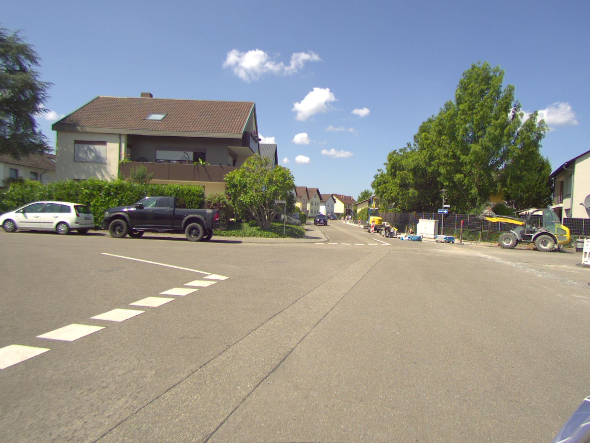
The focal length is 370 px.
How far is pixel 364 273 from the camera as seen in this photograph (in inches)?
358

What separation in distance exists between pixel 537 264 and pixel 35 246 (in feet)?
57.4

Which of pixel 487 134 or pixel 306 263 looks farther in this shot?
pixel 487 134

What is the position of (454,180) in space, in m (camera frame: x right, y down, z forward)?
(14.04, -3.49, 31.97)

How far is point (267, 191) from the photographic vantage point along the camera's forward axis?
21678mm

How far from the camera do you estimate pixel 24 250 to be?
11279 millimetres

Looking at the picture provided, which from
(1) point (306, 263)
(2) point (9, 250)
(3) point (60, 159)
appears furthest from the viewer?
(3) point (60, 159)

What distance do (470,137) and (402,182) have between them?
6914mm

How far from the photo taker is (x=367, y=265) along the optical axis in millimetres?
10333

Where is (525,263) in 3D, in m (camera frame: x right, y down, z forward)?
(8.32, 1.45, 13.09)

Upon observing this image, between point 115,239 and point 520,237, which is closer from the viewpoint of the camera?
point 115,239

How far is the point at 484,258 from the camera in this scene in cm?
1369

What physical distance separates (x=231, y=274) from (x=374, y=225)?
27177 mm

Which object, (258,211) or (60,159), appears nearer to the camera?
(258,211)

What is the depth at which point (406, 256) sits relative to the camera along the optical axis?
1286cm

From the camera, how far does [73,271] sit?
27.2 ft

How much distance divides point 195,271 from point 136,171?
1691 centimetres

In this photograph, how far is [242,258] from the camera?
1079 centimetres

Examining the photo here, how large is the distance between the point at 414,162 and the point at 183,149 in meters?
19.6

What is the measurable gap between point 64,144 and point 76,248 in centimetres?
1933

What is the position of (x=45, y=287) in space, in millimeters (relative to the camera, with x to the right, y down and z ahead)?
(-4483, 1147, 6681)

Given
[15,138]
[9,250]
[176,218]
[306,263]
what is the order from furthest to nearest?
1. [15,138]
2. [176,218]
3. [9,250]
4. [306,263]

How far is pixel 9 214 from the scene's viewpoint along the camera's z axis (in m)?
18.3
